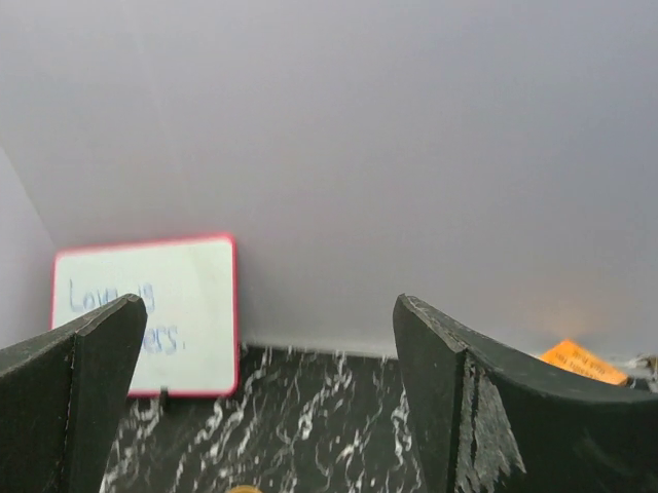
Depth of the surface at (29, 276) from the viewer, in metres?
0.897 metres.

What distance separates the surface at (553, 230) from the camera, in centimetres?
71.6 centimetres.

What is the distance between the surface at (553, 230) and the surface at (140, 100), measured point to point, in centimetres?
70.6 centimetres.

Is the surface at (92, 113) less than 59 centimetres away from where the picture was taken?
No.

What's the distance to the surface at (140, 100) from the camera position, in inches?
29.1 inches.

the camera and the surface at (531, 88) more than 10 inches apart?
Yes.

